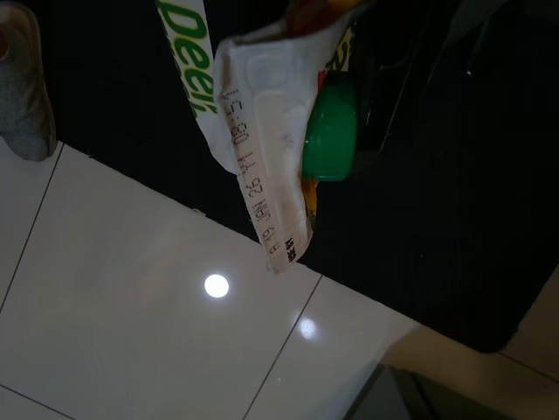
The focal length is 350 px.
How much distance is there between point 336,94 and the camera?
0.073 meters

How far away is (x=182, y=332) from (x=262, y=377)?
202 millimetres

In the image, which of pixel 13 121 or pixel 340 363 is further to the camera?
pixel 340 363

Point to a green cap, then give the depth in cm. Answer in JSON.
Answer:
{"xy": [333, 126], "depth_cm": 7.3}

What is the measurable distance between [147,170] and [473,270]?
696mm

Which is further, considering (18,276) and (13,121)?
(18,276)

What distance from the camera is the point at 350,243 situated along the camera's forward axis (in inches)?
28.35

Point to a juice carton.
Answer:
(271,149)

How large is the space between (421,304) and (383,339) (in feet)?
0.366

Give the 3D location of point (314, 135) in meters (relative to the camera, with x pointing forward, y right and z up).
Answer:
(0.074, 0.007, 0.017)

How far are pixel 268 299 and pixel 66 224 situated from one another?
44.3 cm

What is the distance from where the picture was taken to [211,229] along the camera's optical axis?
2.291ft

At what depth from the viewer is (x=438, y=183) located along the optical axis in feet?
2.229

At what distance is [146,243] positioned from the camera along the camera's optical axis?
705 mm

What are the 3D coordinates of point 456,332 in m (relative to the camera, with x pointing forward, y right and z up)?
(0.735, 0.378, -0.249)

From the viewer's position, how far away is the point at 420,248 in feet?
2.333

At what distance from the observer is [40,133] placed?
64.0 centimetres

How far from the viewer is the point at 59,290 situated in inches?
28.67
